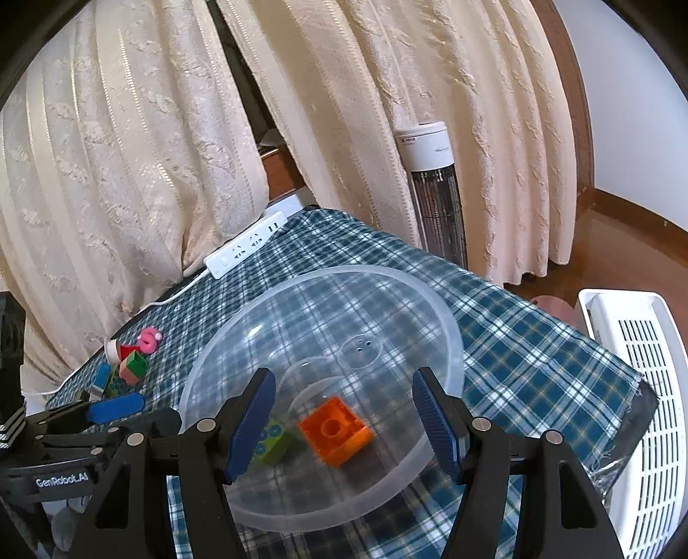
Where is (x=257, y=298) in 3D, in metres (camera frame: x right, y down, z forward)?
(-0.093, -0.004, 0.269)

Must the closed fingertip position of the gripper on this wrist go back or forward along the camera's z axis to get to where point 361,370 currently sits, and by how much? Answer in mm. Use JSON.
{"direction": "forward", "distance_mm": 67}

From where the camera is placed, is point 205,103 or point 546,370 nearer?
point 546,370

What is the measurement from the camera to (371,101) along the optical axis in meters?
0.374

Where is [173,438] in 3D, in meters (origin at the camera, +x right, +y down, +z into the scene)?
(-0.058, 0.046, 0.067)

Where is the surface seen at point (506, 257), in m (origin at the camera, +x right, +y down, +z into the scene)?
(0.651, -0.185, 0.924)

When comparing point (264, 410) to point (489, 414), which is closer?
point (264, 410)

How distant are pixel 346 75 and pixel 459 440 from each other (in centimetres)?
53.2

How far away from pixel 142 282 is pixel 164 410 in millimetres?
514

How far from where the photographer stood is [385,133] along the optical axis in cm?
41.7

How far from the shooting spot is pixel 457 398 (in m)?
0.088

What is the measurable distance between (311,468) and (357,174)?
0.529 meters

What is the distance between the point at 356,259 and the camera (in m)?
0.323

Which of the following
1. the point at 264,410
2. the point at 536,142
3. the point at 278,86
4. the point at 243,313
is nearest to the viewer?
the point at 264,410

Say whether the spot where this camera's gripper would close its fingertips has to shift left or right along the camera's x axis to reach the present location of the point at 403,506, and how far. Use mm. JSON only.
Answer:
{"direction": "right", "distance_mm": 30}

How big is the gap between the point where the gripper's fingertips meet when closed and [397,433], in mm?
57

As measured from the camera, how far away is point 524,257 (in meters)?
0.988

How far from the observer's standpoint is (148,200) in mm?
385

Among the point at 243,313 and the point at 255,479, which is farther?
the point at 243,313

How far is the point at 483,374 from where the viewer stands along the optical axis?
0.153 meters

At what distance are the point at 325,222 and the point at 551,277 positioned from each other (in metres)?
1.213

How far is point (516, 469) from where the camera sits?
5.9 centimetres

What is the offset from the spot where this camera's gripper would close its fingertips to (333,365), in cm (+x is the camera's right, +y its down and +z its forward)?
(-1.0, 1.4, 8.0)

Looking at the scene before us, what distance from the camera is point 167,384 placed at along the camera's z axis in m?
0.265

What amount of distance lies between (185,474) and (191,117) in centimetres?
48.7

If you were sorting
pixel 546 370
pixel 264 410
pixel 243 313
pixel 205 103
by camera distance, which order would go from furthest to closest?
pixel 205 103
pixel 243 313
pixel 546 370
pixel 264 410

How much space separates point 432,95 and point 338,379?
773mm
